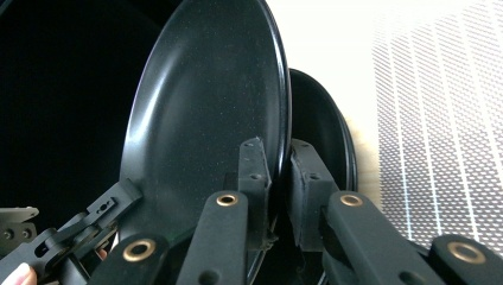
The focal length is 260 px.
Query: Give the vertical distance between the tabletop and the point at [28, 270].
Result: 11.9 cm.
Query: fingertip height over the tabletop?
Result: 7.5 cm.
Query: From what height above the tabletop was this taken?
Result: 15.1 cm.
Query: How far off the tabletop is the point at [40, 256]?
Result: 11.6 cm.
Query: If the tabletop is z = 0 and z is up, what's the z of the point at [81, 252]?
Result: 8.6 cm.
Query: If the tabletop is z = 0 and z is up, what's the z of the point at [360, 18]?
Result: 0.0 cm.
